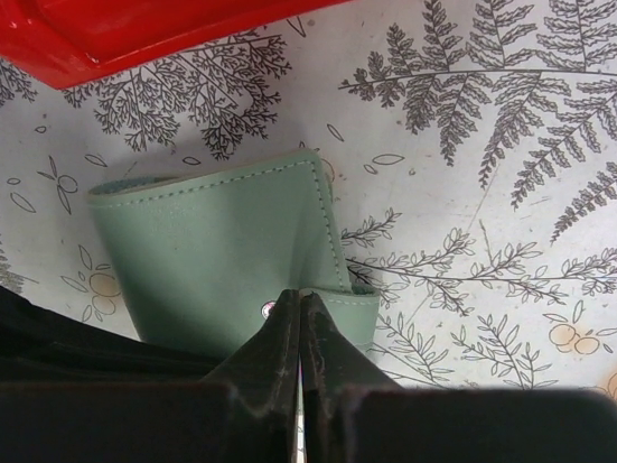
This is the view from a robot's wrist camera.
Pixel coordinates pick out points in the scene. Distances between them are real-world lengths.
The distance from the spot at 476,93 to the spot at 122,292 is 0.13 m.
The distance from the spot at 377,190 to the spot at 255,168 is 0.04 m.
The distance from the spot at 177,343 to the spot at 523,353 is 0.13 m.
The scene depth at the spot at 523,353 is 0.18 m.
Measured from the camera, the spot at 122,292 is 0.17 m away.
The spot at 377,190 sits 0.15 m from the camera.
